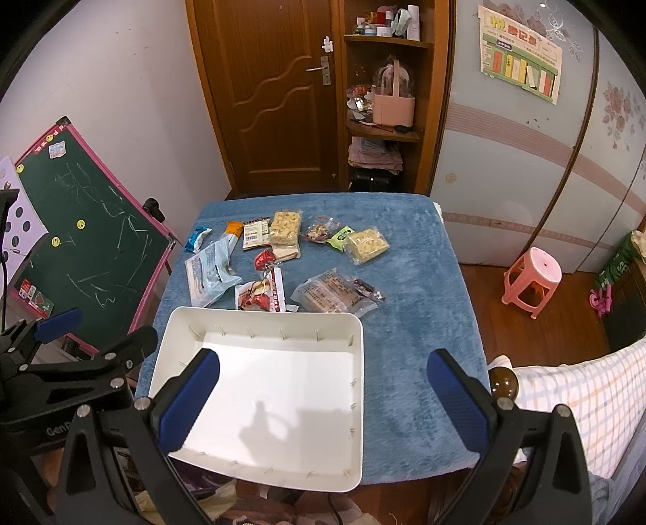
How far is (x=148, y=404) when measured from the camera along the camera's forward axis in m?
0.07

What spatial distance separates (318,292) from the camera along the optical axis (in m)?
0.43

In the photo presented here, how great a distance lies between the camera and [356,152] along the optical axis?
1192 millimetres

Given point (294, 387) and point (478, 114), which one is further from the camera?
point (478, 114)

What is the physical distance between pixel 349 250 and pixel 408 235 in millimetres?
157

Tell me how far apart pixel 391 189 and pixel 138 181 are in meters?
1.29

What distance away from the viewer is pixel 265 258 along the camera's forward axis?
0.49 metres

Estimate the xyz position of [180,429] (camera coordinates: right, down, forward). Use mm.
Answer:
(-55, 58, 70)

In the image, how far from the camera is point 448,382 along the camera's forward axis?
9.0 cm

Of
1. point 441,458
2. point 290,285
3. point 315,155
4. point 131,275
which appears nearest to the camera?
point 441,458

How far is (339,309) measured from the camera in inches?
16.01

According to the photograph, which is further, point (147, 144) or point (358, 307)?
point (147, 144)

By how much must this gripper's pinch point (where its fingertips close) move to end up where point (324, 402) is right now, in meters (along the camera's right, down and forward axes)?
(-0.001, 0.156, 0.221)

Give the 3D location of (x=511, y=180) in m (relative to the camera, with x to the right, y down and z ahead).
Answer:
(0.858, -0.448, 0.822)

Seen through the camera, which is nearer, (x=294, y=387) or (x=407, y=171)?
(x=294, y=387)

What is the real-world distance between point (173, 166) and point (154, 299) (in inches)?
28.89

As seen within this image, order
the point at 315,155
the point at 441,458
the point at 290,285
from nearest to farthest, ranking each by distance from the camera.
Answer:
the point at 441,458 → the point at 290,285 → the point at 315,155

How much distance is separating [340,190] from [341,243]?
4.443 ft

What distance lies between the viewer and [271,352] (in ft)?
1.32

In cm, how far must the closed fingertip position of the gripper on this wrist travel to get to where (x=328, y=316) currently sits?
22.2

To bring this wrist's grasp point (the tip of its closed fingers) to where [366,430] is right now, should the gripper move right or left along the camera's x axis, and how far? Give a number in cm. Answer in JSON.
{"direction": "right", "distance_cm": 6.3}

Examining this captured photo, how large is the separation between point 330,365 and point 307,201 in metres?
0.44

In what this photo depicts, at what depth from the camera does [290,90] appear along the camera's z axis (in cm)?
116.7

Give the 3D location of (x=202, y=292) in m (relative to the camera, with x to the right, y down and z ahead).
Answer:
(-0.244, 0.028, 0.455)

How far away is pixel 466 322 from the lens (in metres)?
0.41

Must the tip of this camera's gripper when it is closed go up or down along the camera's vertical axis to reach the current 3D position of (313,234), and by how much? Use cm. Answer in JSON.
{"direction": "up", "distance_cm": 13.0}

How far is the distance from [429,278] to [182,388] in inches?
18.92
